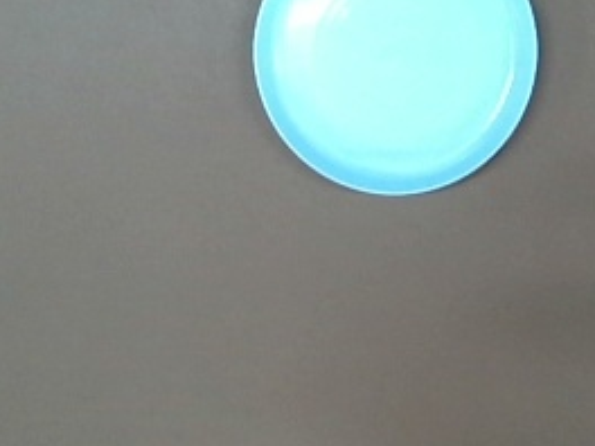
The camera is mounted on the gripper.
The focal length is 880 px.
the surface at (526, 264) range from camera - 0.593 meters
range to the surface at (125, 64) - 0.611 meters
d(the surface at (125, 64), the surface at (34, 271)) - 0.164 meters
the surface at (285, 21) distance from lens - 0.579 meters
